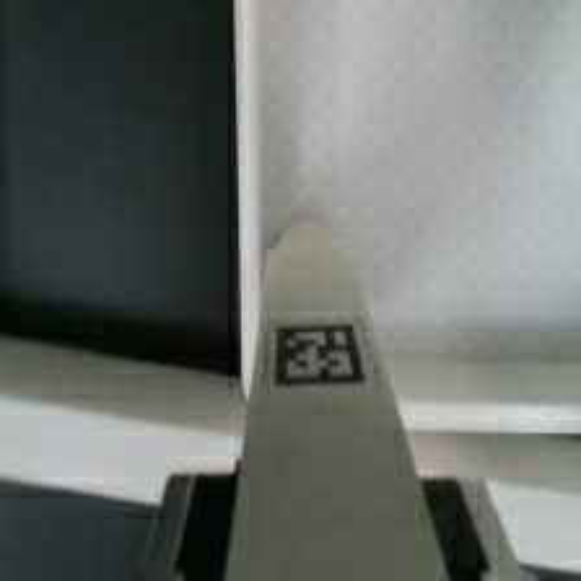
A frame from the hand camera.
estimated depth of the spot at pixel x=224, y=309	0.182m
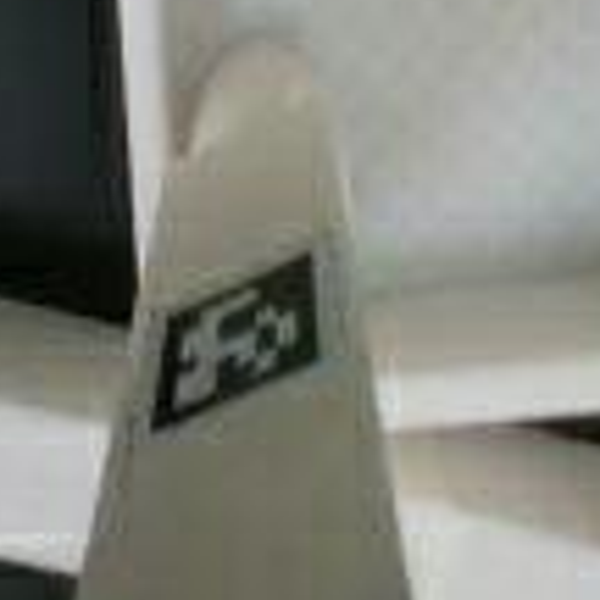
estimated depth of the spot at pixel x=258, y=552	0.081m
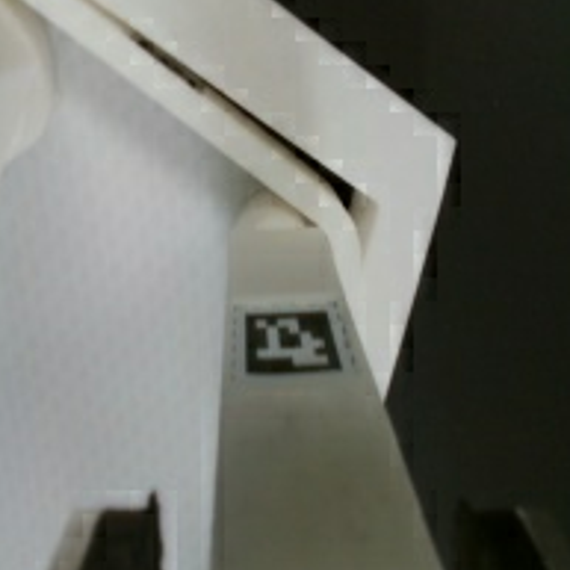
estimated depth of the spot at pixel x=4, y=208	0.172m
